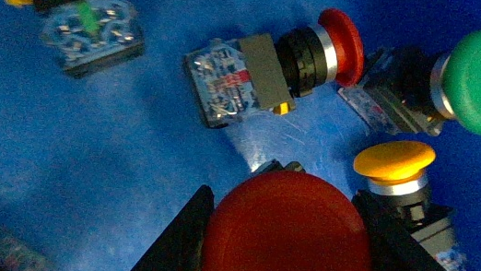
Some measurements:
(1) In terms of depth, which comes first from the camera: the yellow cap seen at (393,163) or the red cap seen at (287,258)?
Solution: The red cap
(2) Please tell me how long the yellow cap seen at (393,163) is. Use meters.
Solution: 0.036 meters
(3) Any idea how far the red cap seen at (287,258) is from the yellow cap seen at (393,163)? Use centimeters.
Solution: 10.7 centimeters
